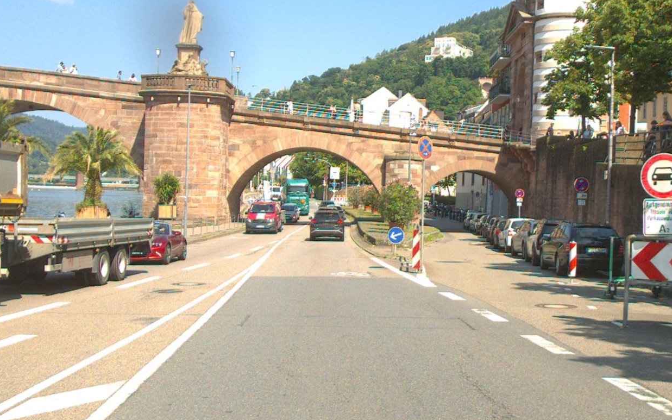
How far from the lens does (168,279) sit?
66.6 feet

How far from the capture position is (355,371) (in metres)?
8.52

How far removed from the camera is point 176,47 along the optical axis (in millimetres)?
61844

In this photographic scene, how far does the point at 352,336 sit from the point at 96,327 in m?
3.44

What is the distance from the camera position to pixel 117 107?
6526 centimetres

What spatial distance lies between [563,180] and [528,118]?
21921mm

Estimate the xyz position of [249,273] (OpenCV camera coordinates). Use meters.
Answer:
(-2.21, 1.54, 22.43)

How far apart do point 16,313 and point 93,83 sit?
54.4 meters

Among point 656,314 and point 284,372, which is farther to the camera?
point 656,314

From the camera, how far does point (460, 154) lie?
64.7m

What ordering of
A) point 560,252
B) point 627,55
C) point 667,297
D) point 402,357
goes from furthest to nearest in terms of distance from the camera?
point 627,55 > point 560,252 > point 667,297 > point 402,357

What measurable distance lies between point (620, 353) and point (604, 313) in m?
4.28

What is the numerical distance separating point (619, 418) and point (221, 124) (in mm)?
56241

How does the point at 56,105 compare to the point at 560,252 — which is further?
the point at 56,105

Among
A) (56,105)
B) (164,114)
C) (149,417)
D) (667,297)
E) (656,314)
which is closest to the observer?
(149,417)

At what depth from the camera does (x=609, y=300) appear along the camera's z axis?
1617cm

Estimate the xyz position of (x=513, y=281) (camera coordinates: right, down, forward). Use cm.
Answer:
(417, 160, 2058)

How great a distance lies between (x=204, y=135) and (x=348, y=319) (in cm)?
4897

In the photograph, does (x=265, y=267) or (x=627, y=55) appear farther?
(x=627, y=55)

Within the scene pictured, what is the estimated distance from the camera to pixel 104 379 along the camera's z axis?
811 cm

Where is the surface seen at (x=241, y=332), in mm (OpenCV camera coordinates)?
(-1227, 1517, 11366)

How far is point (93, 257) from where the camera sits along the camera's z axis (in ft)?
59.0

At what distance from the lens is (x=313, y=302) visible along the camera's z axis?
15158 mm
